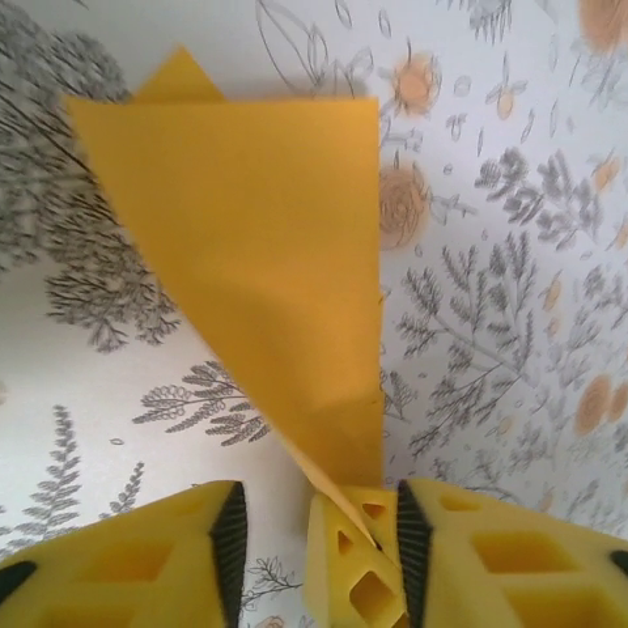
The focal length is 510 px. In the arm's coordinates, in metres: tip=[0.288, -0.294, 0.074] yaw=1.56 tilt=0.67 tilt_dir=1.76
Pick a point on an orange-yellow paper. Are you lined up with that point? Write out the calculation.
Orange-yellow paper: pixel (245, 202)
Where the gripper would land, going straight down: (183, 387)
Offset right in the image ≈ 0.019 m
Offset up in the image ≈ 0.049 m
Image right, in the arm's axes = (cos(yaw), sin(yaw)) = (cos(1.56), sin(1.56)) = (0.011, 1.000)
Image up, in the arm's axes = (-sin(yaw), cos(yaw)) = (-1.000, 0.011)
Move = offset right × image right + offset up × image up = 0.019 × (0.011, 1.000) + 0.049 × (-1.000, 0.011) = (-0.049, 0.020) m
New position = tip + move = (0.288, -0.294) + (-0.049, 0.020) = (0.239, -0.274) m
Distance to move = √((-0.049)² + 0.020²) = 0.053 m
Lined up (within 0.02 m)? 0.053 ≥ 0.02, so no
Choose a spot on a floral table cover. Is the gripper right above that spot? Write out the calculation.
Floral table cover: pixel (552, 130)
Where the gripper would land, going straight down: (183, 387)
Offset right in the image ≈ 0.168 m
Offset up in the image ≈ 0.066 m
Image right, in the arm's axes = (cos(yaw), sin(yaw)) = (cos(1.56), sin(1.56)) = (0.011, 1.000)
Image up, in the arm's axes = (-sin(yaw), cos(yaw)) = (-1.000, 0.011)
Move = offset right × image right + offset up × image up = 0.168 × (0.011, 1.000) + 0.066 × (-1.000, 0.011) = (-0.064, 0.169) m
New position = tip + move = (0.288, -0.294) + (-0.064, 0.169) = (0.224, -0.125) m
Distance to move = √((-0.064)² + 0.169²) = 0.181 m
Lined up (within 0.02 m)? 0.181 ≥ 0.02, so no
